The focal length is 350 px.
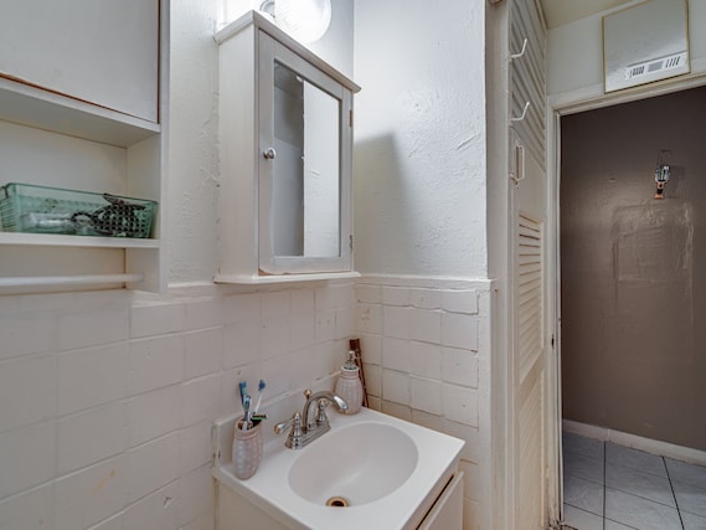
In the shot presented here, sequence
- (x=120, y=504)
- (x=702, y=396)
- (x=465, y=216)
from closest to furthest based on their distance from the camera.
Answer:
(x=120, y=504)
(x=465, y=216)
(x=702, y=396)

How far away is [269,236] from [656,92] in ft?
5.78

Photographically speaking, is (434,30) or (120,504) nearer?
(120,504)

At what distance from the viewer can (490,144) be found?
41.4 inches

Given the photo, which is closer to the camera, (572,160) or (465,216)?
(465,216)

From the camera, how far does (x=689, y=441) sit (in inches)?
84.0

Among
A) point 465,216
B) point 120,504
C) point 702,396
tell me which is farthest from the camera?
point 702,396

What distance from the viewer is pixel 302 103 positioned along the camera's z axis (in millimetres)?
935

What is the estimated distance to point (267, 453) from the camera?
897 mm

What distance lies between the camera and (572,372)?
2.48 meters

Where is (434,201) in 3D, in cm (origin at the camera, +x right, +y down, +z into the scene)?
(26, -20, 112)

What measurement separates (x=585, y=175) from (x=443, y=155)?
1.86 metres

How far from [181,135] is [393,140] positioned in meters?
0.68

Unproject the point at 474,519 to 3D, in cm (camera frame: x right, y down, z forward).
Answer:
(37, 78, 106)

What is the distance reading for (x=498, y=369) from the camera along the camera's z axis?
106cm

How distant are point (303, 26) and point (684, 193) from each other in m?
2.45

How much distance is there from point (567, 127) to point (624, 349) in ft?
5.13

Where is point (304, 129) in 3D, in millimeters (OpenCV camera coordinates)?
(-134, -375, 958)

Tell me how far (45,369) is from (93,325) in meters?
0.10

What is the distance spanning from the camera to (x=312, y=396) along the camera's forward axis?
0.99 metres

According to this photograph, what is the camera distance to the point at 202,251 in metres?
0.83

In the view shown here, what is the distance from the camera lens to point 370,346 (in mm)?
1264
